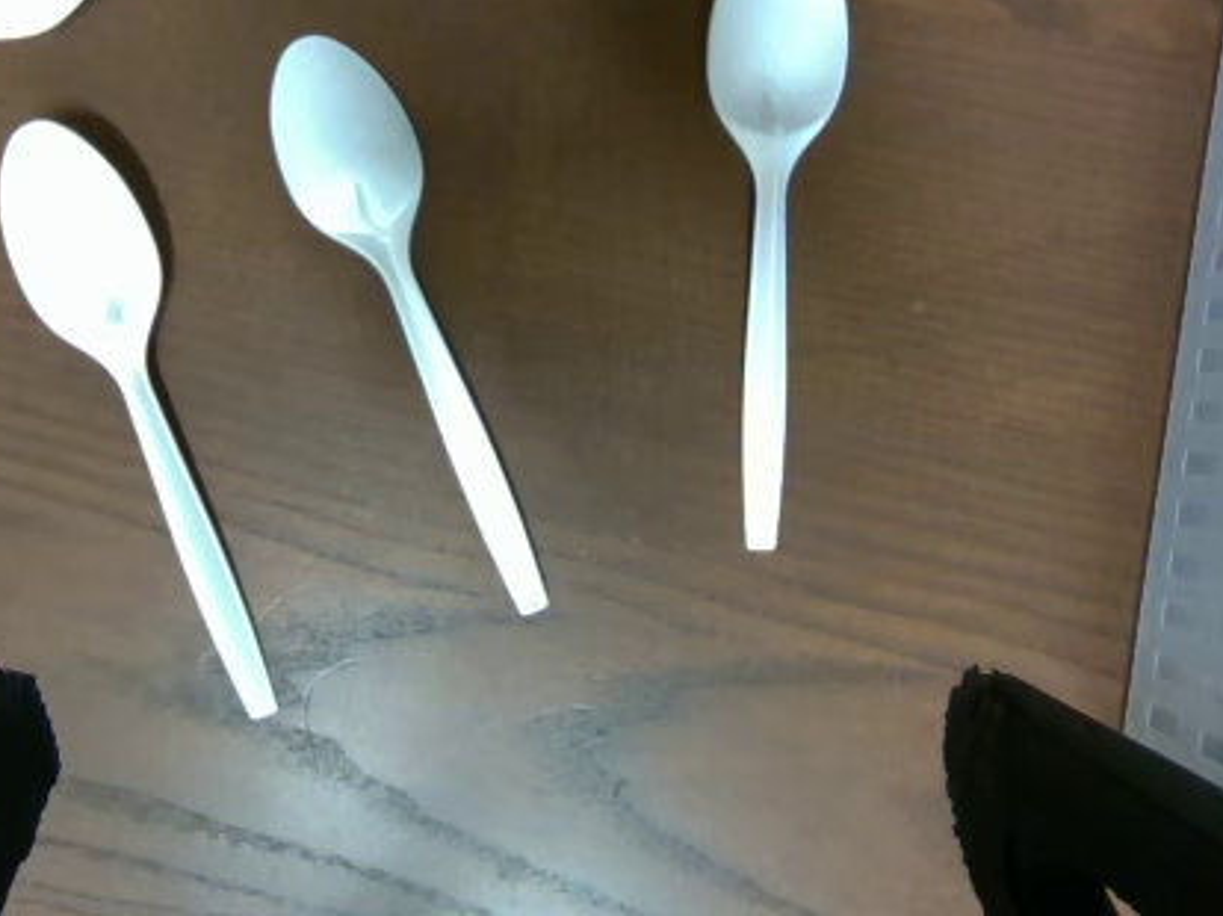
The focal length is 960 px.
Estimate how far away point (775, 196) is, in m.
0.261
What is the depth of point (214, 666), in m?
0.263
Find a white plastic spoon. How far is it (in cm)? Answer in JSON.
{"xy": [778, 25], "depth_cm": 25.3}
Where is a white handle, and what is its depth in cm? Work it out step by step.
Pixel: (187, 515)
Edge pixels: (132, 373), (264, 715)
Span in the image = √((264 − 132)² + (715 − 373)²) = 367 px
Real span ≈ 10.0 cm
Depth = focal length × real span ÷ span in the image = 960 × 10.0 ÷ 367 = 26.2 cm
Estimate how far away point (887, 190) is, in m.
0.265
